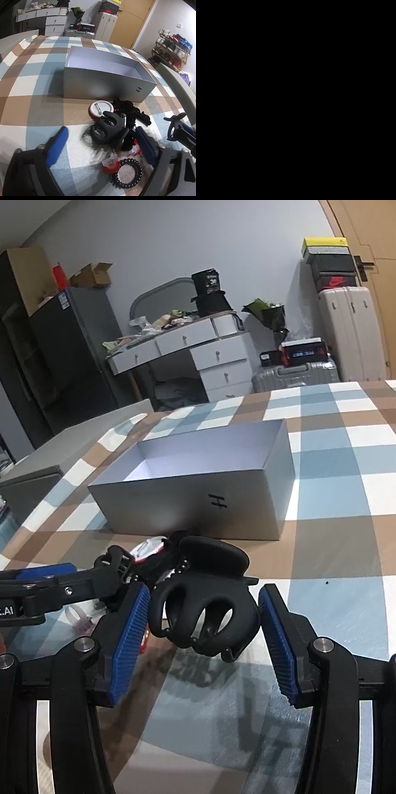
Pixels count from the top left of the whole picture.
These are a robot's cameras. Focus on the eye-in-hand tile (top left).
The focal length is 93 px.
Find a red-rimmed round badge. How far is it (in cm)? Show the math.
Pixel: (100, 109)
Opposite edges: (88, 113), (111, 103)
Size in pixels = √((111 - 88)² + (113 - 103)²) = 25 px
True size ≈ 4.4 cm
Distance from the camera = focal length · true size / size in pixels = 93 · 4.4 / 25 = 16.4 cm
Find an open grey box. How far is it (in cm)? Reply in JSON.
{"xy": [107, 81], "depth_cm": 14.5}
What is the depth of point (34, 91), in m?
0.144
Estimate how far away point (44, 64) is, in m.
0.201
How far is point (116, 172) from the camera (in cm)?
9.9
